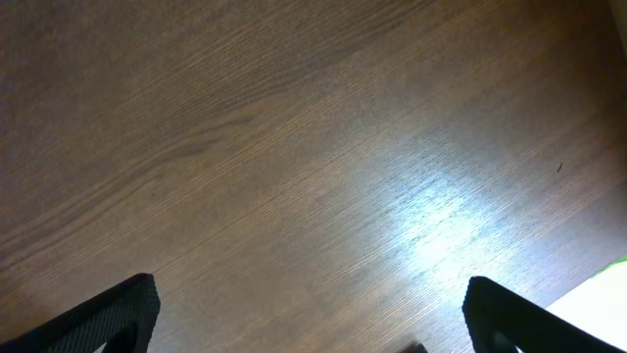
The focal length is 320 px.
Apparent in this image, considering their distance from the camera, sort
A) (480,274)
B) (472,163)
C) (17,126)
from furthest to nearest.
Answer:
(480,274), (472,163), (17,126)

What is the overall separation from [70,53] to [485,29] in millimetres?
383

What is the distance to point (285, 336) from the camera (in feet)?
1.114

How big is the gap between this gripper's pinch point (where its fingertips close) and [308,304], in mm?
263

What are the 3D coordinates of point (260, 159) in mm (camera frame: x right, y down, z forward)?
(-48, -15, 303)

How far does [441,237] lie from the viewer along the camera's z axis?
348 mm

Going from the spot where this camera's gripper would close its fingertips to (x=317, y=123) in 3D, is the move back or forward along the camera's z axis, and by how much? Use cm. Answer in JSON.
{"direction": "forward", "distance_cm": 21.1}

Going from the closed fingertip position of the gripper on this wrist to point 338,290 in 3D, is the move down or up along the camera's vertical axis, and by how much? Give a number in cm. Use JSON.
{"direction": "down", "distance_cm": 8.9}

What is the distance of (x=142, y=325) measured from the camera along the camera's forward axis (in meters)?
0.088

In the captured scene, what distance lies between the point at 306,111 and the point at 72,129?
0.676 feet

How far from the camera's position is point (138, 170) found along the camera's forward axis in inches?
11.33

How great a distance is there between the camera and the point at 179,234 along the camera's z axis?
0.303 meters

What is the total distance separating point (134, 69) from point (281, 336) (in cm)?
29.8

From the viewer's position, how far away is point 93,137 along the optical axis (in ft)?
0.910

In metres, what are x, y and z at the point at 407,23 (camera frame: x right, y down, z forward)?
(0.092, -0.146, 0.303)

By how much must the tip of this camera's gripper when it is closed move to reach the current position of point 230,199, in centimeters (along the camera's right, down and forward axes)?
(-7.6, -1.2, 21.1)

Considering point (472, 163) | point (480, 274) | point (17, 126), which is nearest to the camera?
point (17, 126)

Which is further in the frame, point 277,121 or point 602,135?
point 602,135

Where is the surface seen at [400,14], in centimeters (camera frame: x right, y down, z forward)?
(8.5, -15.3, 30.0)

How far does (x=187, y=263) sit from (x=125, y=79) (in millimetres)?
177

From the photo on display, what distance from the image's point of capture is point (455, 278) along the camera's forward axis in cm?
36.0

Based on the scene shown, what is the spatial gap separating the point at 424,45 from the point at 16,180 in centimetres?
39.2

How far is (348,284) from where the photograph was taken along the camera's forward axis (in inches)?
13.41

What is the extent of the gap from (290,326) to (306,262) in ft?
0.242

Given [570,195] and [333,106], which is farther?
[570,195]

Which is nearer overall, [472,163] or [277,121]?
[277,121]

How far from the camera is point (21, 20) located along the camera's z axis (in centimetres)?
25.5
